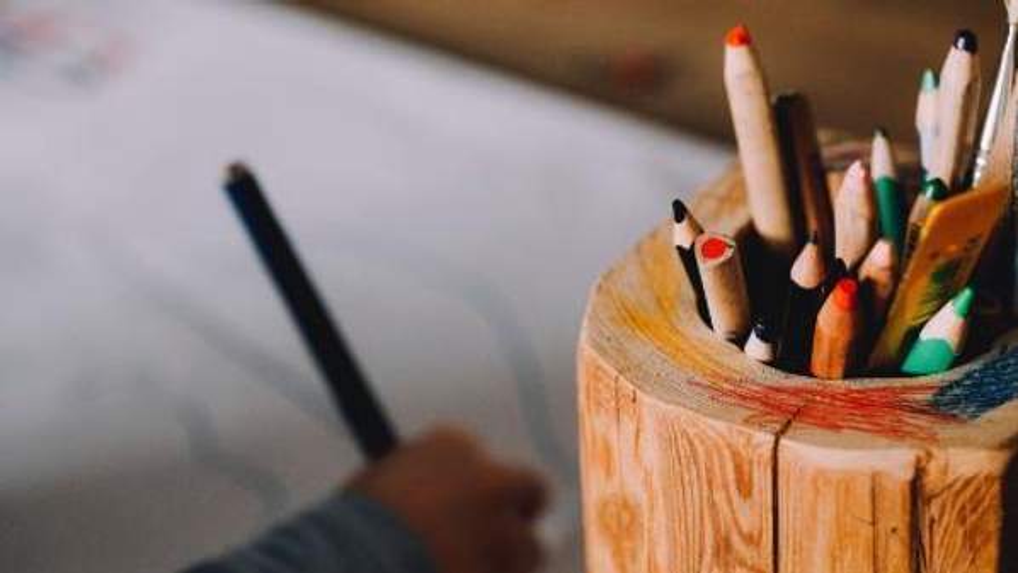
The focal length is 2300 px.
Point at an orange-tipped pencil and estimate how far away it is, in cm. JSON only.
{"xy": [758, 147], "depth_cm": 71.2}
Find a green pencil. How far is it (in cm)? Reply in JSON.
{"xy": [887, 191], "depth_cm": 72.3}
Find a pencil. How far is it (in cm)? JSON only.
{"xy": [310, 317], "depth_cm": 95.6}
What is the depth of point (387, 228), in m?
1.247
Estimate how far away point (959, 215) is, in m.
0.668
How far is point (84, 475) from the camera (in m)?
1.046
